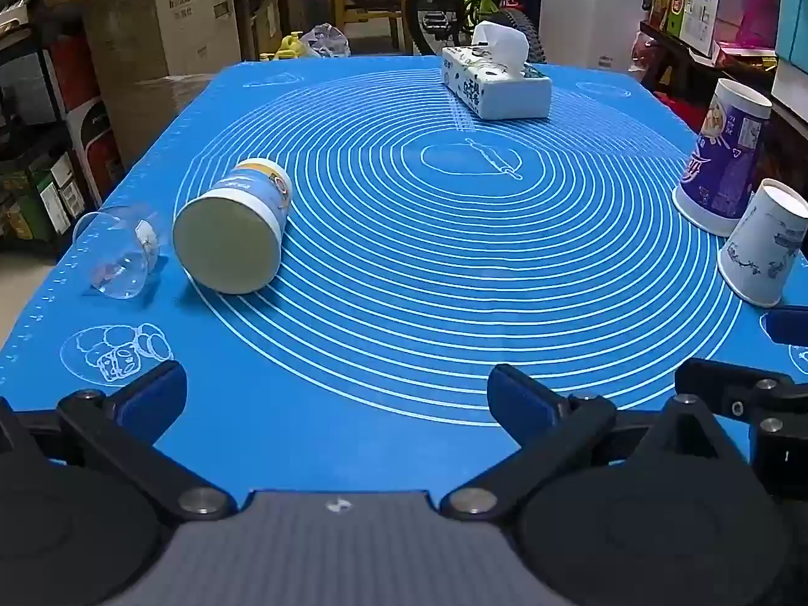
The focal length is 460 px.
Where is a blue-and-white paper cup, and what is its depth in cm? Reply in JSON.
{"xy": [236, 236], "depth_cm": 26.9}
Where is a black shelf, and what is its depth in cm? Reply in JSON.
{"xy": [12, 144], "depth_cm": 87.2}
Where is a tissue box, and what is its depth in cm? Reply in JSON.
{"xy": [495, 89], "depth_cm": 45.4}
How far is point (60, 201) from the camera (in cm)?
103.9
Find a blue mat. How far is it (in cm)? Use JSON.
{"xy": [400, 286], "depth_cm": 29.3}
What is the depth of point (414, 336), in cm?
26.0
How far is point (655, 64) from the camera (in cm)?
105.9
